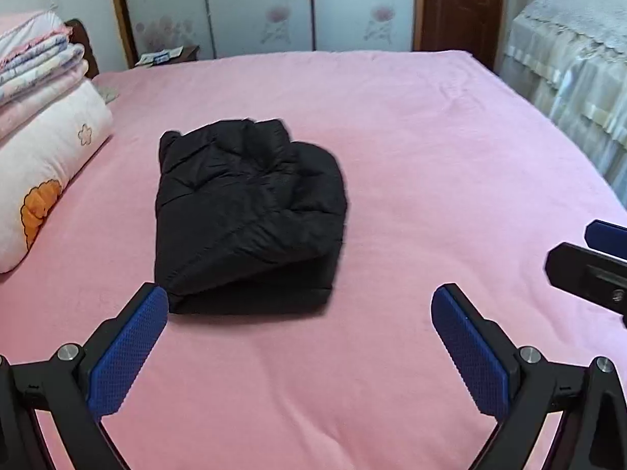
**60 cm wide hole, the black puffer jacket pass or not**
yes

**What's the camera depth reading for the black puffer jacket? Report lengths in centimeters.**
39.3 cm from the camera.

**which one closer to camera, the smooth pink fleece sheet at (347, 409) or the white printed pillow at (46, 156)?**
The smooth pink fleece sheet is closer to the camera.

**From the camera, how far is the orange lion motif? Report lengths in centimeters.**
55.8 cm, roughly.

